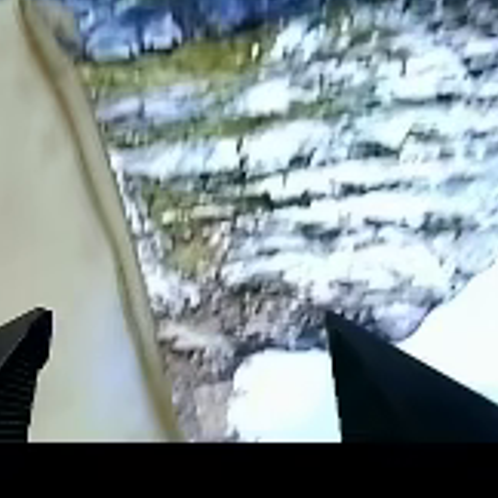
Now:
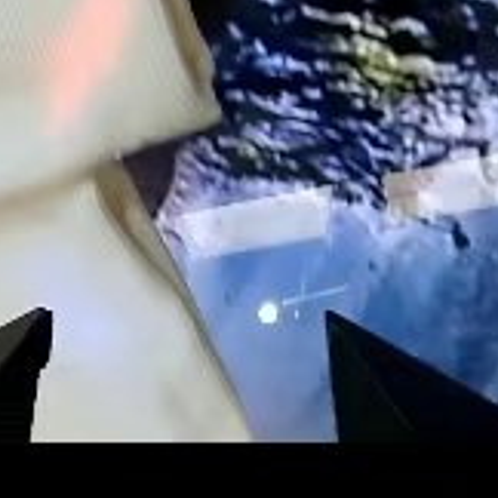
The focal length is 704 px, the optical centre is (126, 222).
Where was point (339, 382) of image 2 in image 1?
on the gripper
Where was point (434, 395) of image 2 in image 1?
on the gripper
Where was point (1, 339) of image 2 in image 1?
on the gripper
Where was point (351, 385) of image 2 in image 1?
on the gripper
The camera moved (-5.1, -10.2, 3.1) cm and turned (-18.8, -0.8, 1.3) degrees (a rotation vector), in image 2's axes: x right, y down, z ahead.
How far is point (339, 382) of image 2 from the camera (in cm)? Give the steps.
Match in image 1: it moves with the camera, so can't triangulate
Estimated depth ≈ 15.1 cm
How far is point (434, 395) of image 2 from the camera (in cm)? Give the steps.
Match in image 1: it moves with the camera, so can't triangulate
Estimated depth ≈ 11.9 cm
